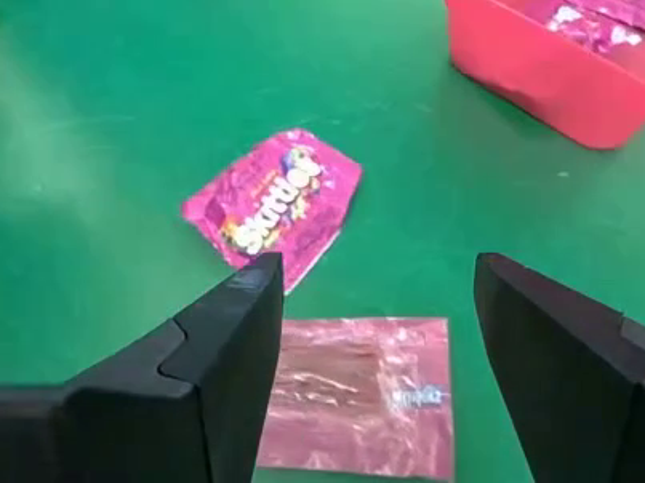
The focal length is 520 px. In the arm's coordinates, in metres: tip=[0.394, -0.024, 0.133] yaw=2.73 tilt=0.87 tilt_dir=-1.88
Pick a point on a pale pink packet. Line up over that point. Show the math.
Pale pink packet: pixel (362, 371)
Going straight down, the gripper lands at: (406, 386)
Offset right in the picture ≈ -0.018 m
Offset up in the picture ≈ 0.006 m
Picture right, in the arm's axes = (cos(yaw), sin(yaw)) = (cos(2.73), sin(2.73)) = (-0.916, 0.400)
Picture up, in the arm's axes = (-sin(yaw), cos(yaw)) = (-0.400, -0.916)
Move = offset right × picture right + offset up × picture up = -0.018 × (-0.916, 0.400) + 0.006 × (-0.400, -0.916) = (0.014, -0.013) m
Target = tip + move = (0.394, -0.024) + (0.014, -0.013) = (0.408, -0.037) m
Distance to move = √(0.014² + (-0.013)²) = 0.019 m
Already lined up (within 0.02 m)? 0.019 < 0.02, so yes
